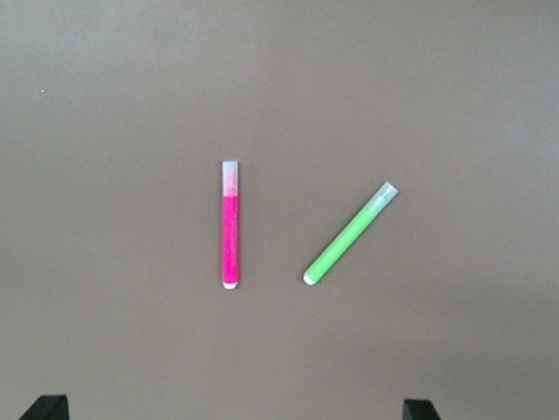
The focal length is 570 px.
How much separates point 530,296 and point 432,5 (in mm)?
315

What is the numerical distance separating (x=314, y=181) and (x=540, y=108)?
0.777 feet

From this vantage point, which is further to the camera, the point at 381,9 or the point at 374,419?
the point at 374,419

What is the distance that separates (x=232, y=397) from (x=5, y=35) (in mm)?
447

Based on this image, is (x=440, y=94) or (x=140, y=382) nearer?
(x=440, y=94)

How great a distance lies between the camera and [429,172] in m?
0.574

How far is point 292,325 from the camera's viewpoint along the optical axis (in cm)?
60.4

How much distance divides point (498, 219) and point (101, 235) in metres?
0.413

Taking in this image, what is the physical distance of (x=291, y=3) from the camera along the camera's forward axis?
55.4 cm

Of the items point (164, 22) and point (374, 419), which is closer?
point (164, 22)

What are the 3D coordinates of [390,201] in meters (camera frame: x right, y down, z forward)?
(0.114, -0.008, 0.579)

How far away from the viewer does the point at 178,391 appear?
2.030 ft

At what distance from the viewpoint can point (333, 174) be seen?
578 millimetres

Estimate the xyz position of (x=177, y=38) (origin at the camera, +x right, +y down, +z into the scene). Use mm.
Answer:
(-102, -171, 562)

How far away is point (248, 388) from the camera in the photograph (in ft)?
2.021

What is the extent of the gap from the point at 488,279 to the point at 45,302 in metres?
0.471

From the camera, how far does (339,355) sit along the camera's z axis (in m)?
0.606

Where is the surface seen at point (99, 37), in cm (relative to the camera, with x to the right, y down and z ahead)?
(-18.0, -17.4, 56.4)

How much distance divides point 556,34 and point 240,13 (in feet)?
1.022

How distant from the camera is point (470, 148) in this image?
1.866 ft

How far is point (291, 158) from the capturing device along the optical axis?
576mm
